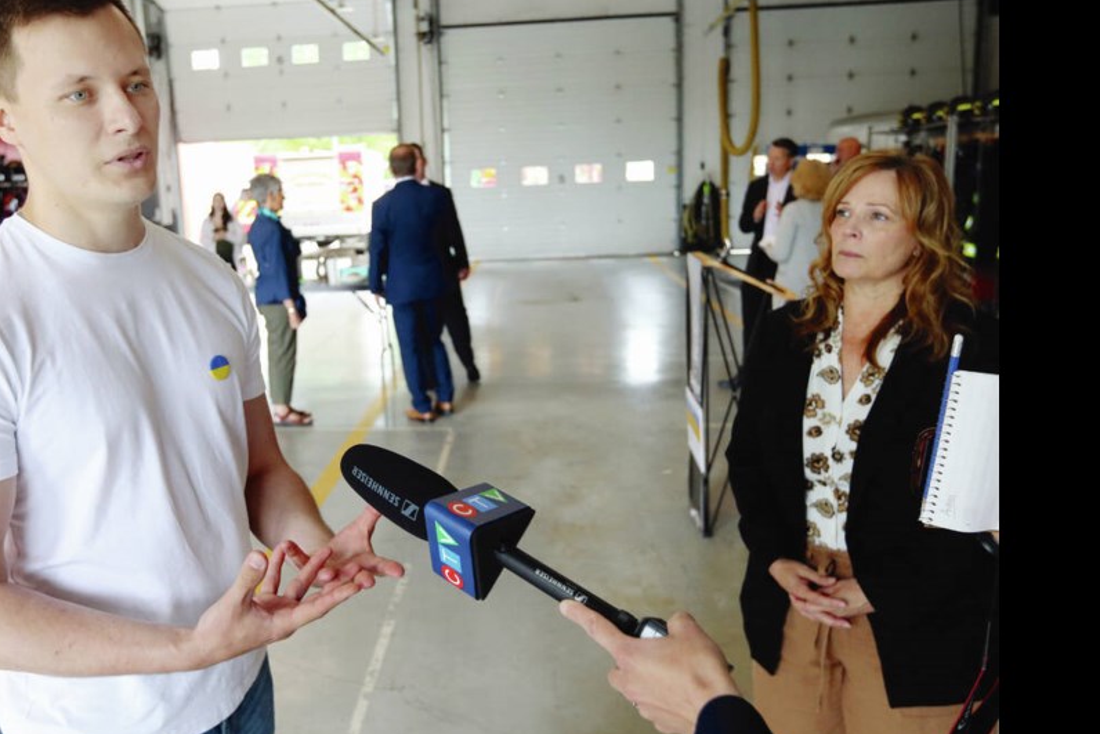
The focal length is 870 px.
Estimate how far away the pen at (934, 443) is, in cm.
153.6
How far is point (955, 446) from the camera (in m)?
1.479
